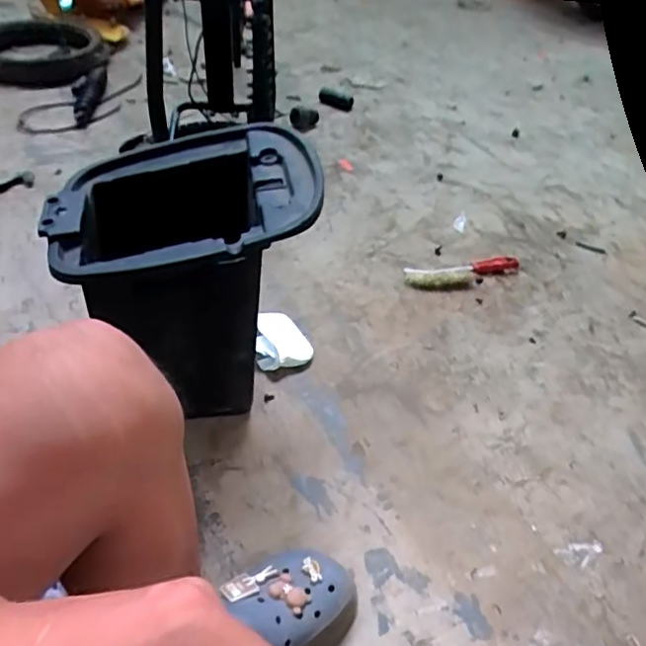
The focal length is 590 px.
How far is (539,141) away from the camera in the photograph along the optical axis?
1.535 m

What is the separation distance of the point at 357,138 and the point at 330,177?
214 millimetres

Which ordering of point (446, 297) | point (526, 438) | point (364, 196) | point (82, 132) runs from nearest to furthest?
point (526, 438) < point (446, 297) < point (82, 132) < point (364, 196)

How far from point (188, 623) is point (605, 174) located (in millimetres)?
1485

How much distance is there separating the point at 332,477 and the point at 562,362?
44.9 cm

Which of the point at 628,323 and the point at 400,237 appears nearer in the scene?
the point at 628,323

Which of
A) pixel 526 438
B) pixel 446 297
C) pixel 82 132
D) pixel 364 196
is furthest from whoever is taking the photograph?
pixel 364 196

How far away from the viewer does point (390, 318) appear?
1017 mm

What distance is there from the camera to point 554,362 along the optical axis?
974mm

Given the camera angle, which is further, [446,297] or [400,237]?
[400,237]

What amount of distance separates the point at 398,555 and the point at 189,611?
56.2 cm

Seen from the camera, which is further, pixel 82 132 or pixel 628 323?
pixel 82 132

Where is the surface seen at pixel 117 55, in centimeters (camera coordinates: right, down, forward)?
(-45.6, -59.2, 131.6)

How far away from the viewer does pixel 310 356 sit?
3.030 feet

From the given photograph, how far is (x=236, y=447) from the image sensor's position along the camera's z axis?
2.633 ft

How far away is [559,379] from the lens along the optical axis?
3.104 ft

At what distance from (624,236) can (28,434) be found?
1254 mm

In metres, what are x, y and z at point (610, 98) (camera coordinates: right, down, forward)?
(0.851, -0.664, 1.757)

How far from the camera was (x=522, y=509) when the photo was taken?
2.559 ft

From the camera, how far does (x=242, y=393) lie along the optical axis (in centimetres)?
80.1

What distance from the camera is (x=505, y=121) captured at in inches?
62.81

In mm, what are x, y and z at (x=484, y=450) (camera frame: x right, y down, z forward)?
(227, 180, 836)

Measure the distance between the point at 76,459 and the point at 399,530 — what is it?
1.762 feet
